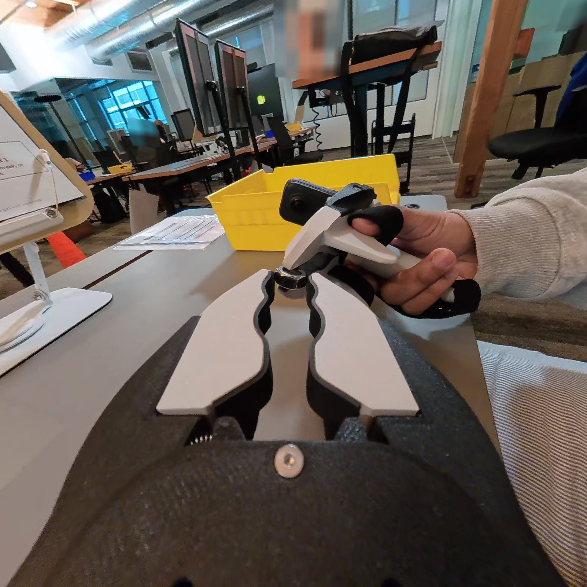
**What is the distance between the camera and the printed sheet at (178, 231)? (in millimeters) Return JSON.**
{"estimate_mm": 631}

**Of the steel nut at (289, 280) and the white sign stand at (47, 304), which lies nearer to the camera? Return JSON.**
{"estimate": "steel nut"}

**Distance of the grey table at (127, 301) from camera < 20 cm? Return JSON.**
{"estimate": false}

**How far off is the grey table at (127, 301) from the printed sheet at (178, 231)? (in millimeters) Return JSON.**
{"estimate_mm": 306}

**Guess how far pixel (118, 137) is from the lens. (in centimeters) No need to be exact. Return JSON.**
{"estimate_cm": 342}

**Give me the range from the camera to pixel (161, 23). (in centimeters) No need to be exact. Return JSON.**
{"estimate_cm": 435}

